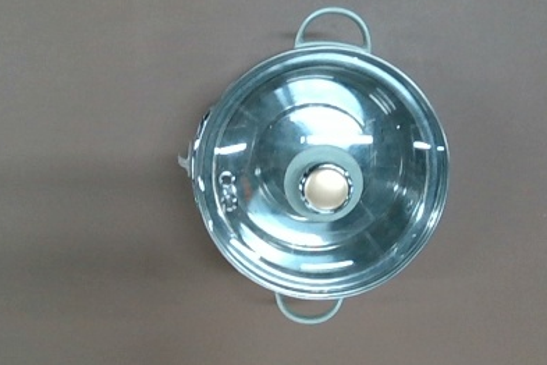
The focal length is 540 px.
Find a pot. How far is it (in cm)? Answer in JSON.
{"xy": [316, 162], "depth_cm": 47.1}
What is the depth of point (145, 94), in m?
0.619
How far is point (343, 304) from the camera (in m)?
0.681
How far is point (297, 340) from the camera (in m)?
0.689
